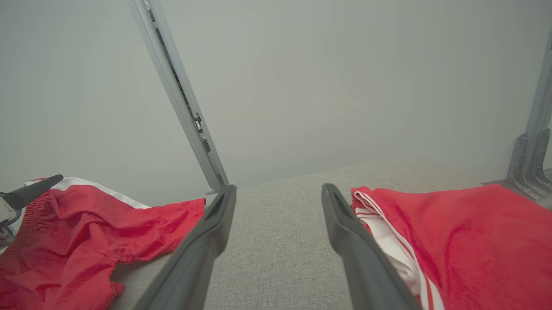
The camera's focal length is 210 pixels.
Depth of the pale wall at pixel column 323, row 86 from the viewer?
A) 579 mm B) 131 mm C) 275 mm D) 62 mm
A) 579 mm
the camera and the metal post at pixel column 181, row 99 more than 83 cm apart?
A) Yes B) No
B) No
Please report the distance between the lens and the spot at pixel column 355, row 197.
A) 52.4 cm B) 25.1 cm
B) 25.1 cm
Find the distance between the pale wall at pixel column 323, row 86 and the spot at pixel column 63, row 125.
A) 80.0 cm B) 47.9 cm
A) 80.0 cm
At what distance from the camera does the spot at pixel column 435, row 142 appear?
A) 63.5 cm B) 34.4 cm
A) 63.5 cm
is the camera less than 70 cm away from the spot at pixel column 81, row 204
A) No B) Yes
B) Yes
